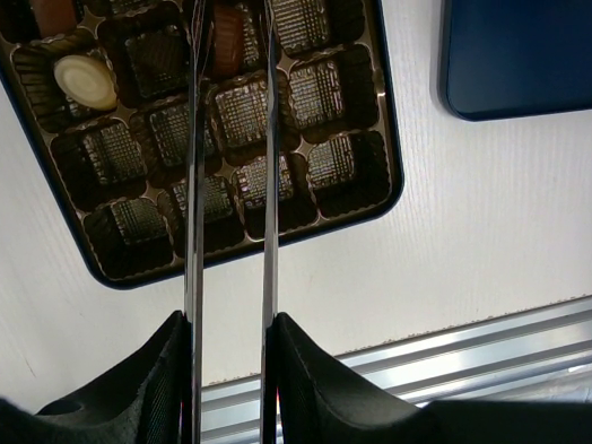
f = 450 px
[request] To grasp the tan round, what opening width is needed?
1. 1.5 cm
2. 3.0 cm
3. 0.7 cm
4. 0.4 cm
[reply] 2
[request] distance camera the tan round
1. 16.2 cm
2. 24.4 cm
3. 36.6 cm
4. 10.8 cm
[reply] 2
